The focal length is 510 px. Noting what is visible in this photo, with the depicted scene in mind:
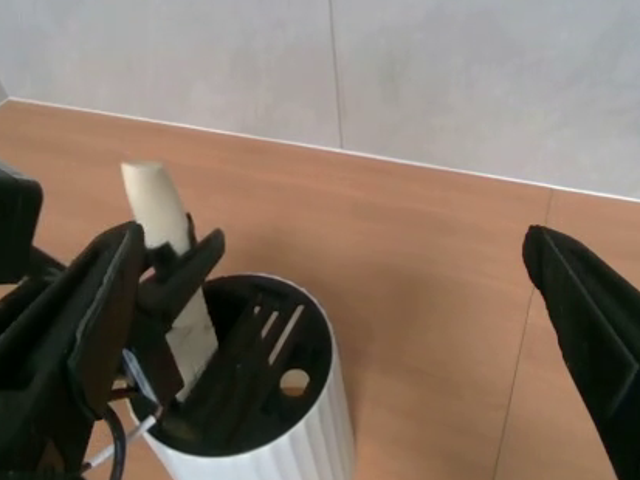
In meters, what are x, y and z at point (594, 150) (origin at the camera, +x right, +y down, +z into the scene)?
(0.357, -0.116, 0.679)

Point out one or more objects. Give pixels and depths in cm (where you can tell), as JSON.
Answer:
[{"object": "cream utensil handle", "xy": [160, 206]}, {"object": "white ribbed utensil holder", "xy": [271, 438], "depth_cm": 31.3}]

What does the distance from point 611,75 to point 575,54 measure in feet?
0.157

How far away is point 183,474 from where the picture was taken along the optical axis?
1.078 feet

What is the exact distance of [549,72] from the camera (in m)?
0.631

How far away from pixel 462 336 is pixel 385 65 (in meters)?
0.379

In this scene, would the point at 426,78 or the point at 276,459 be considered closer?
the point at 276,459

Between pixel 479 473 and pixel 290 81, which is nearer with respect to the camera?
pixel 479 473

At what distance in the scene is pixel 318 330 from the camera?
0.364m

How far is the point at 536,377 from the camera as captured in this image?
1.779ft

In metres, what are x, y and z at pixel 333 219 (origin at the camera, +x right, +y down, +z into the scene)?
(0.019, -0.030, 0.753)

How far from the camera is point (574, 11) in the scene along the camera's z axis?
576 millimetres

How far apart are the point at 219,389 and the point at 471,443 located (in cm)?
28.6

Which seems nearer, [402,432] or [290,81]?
[402,432]

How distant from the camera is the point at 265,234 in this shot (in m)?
0.749

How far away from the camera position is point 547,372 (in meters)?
0.544

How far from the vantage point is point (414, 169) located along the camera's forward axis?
31.51 inches

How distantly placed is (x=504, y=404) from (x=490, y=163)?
365 mm
